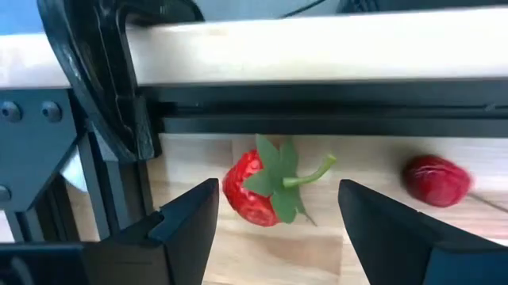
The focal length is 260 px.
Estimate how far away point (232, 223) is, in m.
0.138
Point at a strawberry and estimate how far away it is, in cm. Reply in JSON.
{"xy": [255, 190], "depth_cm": 10.8}
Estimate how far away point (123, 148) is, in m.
0.100
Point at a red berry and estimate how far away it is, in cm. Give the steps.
Pixel: (436, 180)
Endpoints: (427, 203), (445, 158)
Size in pixels = √((445 − 427)² + (203 − 158)²) = 48 px
Real size ≈ 2.0 cm
Depth = focal length × real size ÷ size in pixels = 260 × 2.0 ÷ 48 = 10.8 cm
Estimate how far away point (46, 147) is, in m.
0.115
